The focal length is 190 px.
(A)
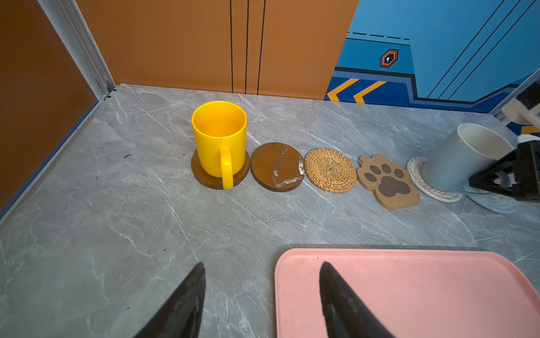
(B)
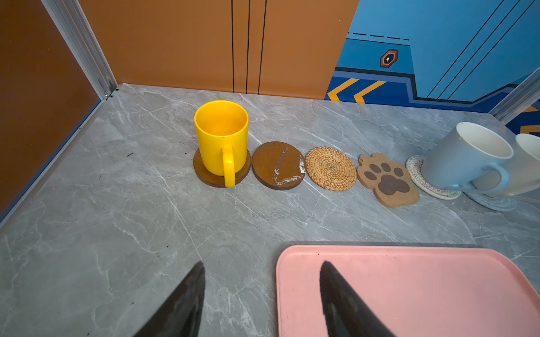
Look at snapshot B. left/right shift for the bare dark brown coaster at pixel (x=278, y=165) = right: 3.3 centimeters
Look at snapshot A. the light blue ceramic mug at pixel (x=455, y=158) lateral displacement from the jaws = right: 33.4 centimeters
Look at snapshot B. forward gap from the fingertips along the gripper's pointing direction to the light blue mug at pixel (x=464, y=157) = 22.4 centimeters
